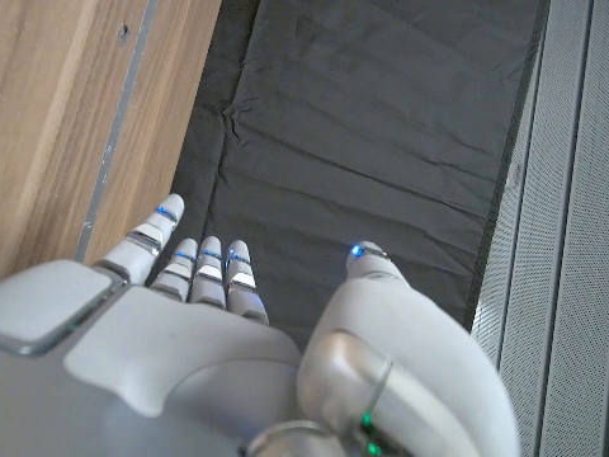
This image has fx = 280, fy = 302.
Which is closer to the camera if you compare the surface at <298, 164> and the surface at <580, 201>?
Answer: the surface at <298, 164>
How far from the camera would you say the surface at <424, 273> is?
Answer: around 0.809 m
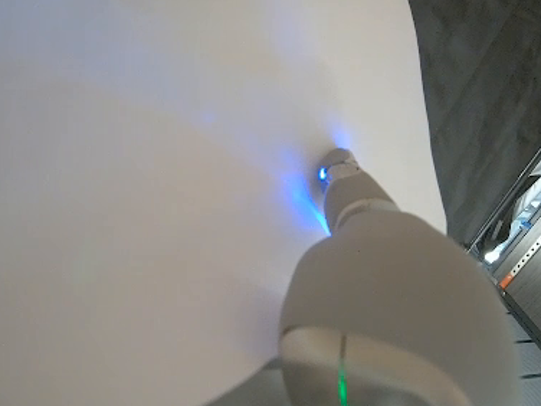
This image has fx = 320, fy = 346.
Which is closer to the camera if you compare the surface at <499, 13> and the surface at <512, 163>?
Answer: the surface at <499, 13>
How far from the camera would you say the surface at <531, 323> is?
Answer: around 1.938 m
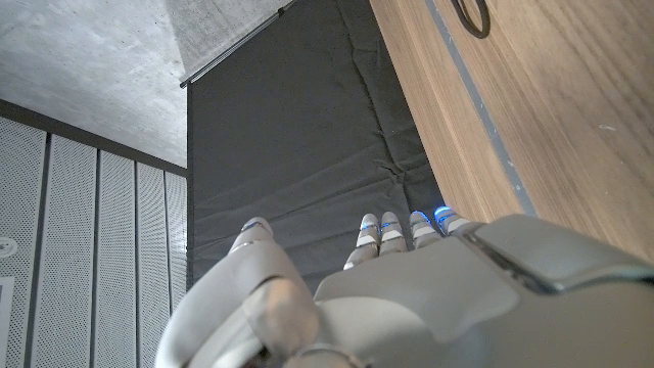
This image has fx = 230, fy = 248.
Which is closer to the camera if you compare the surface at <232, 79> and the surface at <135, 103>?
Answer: the surface at <232, 79>
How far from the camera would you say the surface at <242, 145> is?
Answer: around 0.865 m
